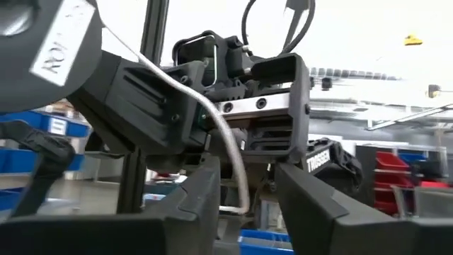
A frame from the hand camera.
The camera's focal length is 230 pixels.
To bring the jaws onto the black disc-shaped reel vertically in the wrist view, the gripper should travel 1.6 inches up.
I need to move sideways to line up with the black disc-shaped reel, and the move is 3.0 inches to the left.
